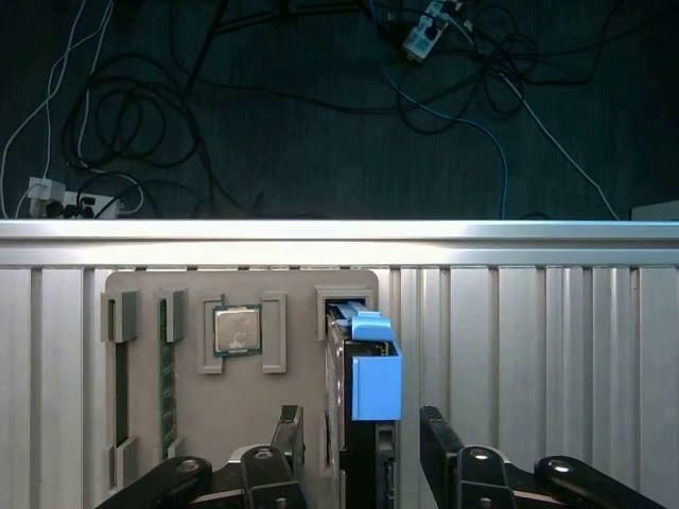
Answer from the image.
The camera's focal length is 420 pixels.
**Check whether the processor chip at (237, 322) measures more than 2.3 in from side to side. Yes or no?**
no

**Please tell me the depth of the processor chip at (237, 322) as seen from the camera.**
roughly 0.311 m

